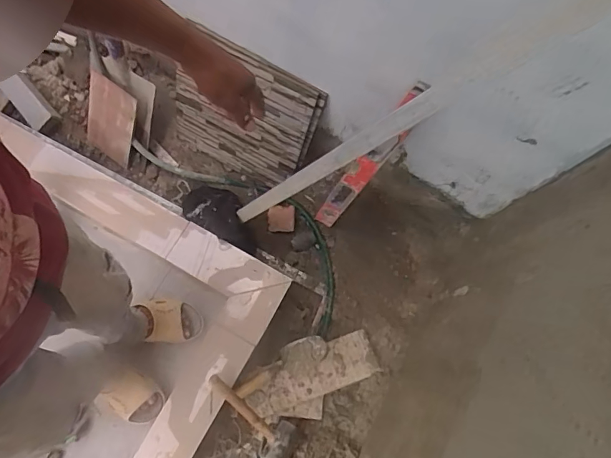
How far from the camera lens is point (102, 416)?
111.0 centimetres

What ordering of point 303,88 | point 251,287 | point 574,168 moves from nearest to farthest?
point 574,168, point 303,88, point 251,287

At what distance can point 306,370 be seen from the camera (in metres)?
1.179

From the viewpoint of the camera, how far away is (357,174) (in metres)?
1.101

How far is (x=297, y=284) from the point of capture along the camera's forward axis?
1.287 metres

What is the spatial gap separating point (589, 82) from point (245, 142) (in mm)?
793

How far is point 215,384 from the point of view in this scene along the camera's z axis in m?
1.034

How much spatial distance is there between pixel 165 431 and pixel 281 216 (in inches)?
24.75

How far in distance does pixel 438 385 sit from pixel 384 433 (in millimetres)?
230

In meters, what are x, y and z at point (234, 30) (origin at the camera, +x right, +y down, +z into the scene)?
(-0.156, -0.436, 0.975)

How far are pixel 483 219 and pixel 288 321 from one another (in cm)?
58.6

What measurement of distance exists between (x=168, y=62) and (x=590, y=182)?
3.704ft

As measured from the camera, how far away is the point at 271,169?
125.9 cm

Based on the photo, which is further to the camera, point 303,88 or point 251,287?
point 251,287

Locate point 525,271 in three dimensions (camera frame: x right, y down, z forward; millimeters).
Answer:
(389, 75, 826)

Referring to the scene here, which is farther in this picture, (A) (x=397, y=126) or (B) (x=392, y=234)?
(B) (x=392, y=234)

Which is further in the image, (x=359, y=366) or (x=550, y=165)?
(x=359, y=366)

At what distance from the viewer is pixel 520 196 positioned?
1.032m

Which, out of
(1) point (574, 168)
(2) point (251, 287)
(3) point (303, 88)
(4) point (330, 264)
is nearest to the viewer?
(1) point (574, 168)

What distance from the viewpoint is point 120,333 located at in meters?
1.044

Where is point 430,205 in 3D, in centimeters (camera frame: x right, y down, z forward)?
(34.2, -6.5, 126.4)

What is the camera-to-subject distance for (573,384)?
21.10 inches

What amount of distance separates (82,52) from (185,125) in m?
0.463
